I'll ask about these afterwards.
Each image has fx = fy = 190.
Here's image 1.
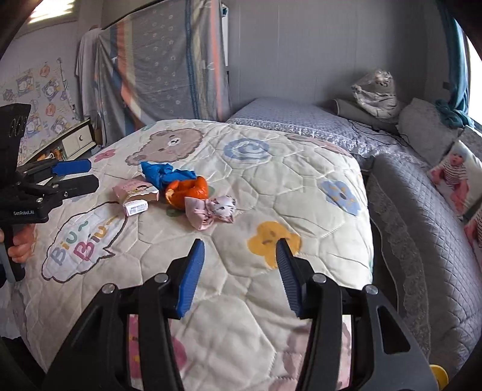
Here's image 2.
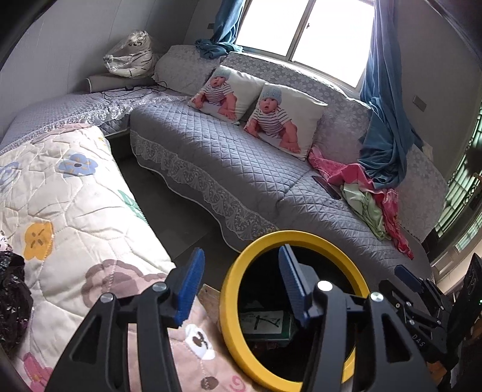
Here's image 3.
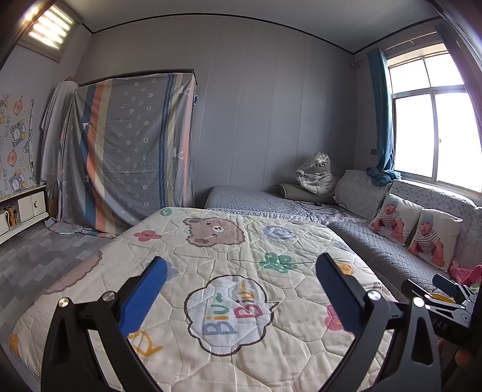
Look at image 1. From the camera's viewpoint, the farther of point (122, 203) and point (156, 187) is point (156, 187).
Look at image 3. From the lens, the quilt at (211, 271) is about 37.6 centimeters away.
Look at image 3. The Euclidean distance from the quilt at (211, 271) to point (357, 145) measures 274.5 centimeters.
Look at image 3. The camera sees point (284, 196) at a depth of 203.8 centimeters.
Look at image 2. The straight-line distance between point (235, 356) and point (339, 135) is 110.9 centimeters.
